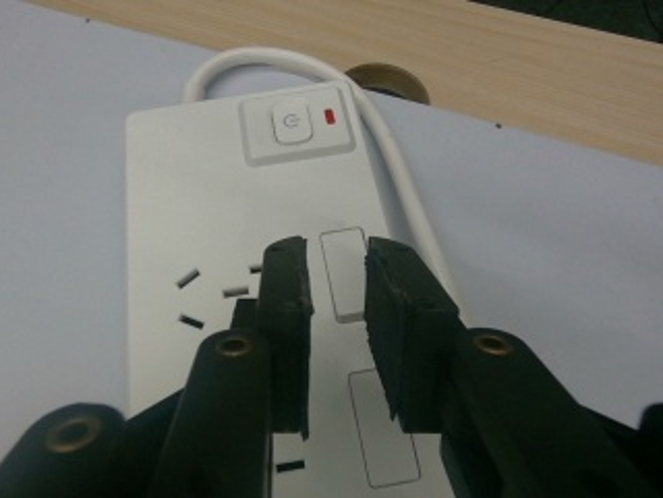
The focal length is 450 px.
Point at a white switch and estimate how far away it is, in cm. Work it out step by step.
Location: (291, 121)
Edges: (275, 123), (310, 118)
Apparent size = √((310 - 275)² + (123 - 118)²) = 35 px
Actual size ≈ 1.2 cm
Distance = focal length × actual size / apparent size = 450 × 1.2 / 35 = 15.4 cm
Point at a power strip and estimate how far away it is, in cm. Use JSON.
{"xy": [249, 175], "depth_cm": 15.4}
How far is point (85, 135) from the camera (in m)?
0.194
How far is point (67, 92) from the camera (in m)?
0.204
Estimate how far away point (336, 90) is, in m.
0.165
